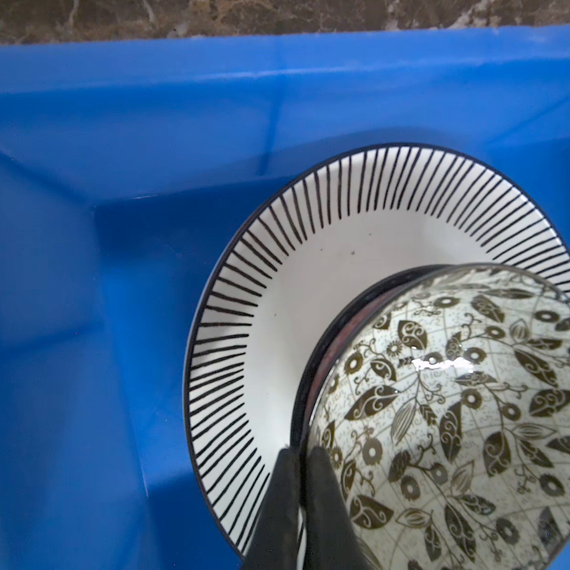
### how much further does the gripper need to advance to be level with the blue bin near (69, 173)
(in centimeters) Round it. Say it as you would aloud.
eight centimetres

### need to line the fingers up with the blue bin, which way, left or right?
left

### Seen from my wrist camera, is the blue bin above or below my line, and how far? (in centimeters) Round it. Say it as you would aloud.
seven centimetres up

